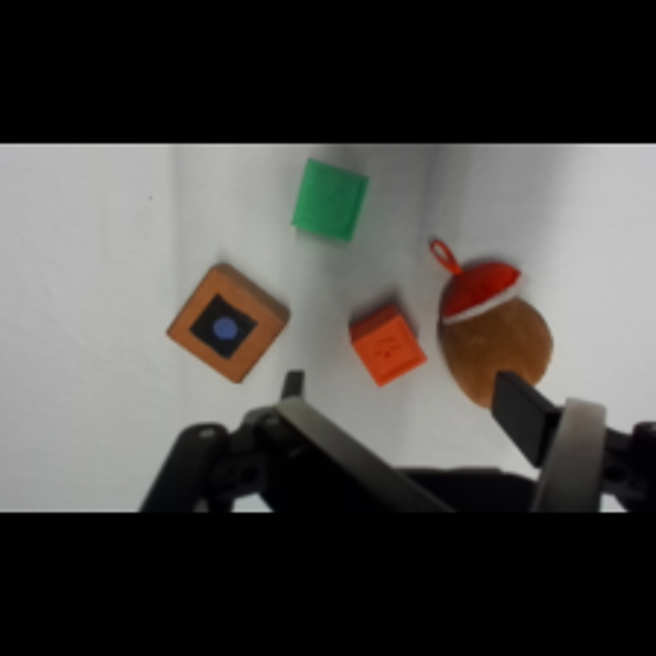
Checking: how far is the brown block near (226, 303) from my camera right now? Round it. 35 centimeters
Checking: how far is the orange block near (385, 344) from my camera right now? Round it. 35 centimeters
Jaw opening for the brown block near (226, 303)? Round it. 9 centimeters
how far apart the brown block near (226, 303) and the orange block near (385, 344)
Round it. 16 centimeters
